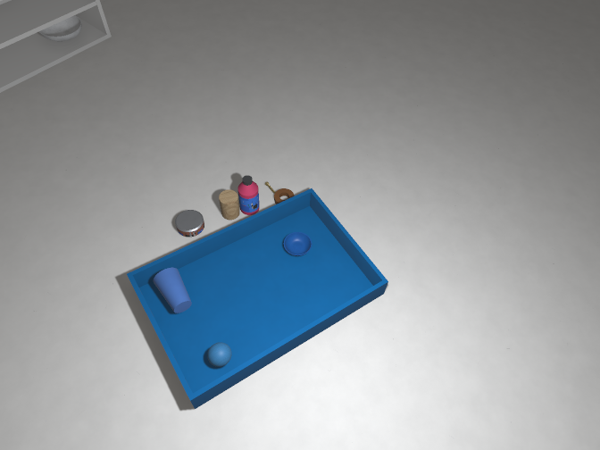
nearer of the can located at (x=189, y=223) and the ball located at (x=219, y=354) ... The ball.
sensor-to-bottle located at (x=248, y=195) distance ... 1.47 m.
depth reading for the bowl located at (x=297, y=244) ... 1.48 m.
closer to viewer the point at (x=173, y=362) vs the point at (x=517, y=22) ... The point at (x=173, y=362).
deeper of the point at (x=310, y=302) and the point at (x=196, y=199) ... The point at (x=196, y=199).
